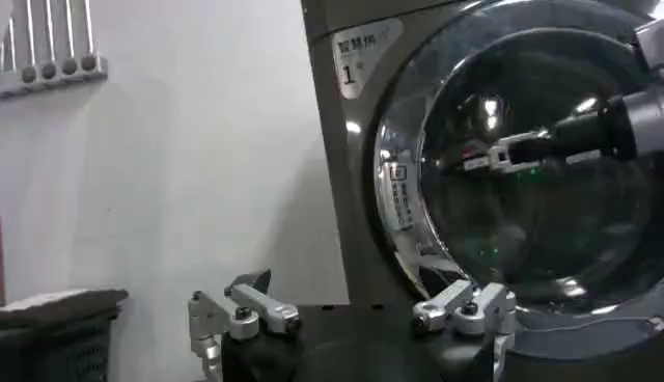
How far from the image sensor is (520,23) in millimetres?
523

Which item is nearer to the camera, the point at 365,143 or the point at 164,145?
the point at 365,143

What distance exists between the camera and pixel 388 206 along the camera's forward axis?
51.4 cm

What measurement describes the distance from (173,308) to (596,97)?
1.447 meters

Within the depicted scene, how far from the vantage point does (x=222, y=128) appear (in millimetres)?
1374

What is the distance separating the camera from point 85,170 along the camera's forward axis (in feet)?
4.742

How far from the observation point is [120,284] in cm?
137.9

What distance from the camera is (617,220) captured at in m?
0.532

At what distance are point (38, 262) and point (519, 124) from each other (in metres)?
1.832

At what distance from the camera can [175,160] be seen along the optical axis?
1.392 meters

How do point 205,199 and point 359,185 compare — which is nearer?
point 359,185

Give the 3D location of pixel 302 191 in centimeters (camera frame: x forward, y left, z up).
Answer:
(131.1, 11.7, 1.5)

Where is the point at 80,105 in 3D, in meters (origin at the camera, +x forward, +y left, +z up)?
(1.472, 1.095, 0.390)

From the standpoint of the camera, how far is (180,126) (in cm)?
140.1

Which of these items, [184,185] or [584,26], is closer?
[584,26]

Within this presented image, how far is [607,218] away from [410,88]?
0.373 m

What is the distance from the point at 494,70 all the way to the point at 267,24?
1.104 meters

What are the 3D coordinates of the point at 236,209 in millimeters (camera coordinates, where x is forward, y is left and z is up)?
(1341, 379, -54)

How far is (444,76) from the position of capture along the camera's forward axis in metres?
0.519

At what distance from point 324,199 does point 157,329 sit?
2.743ft

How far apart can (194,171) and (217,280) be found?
44.3 cm
